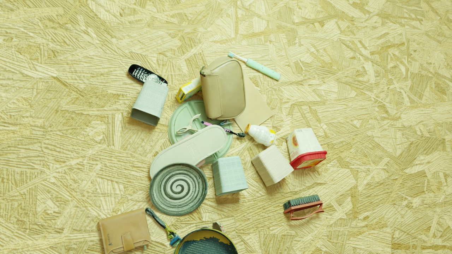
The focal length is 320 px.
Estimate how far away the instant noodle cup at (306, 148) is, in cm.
116.8
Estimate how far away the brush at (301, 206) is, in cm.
112.6
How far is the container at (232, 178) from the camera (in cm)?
105.5
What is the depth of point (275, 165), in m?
1.07
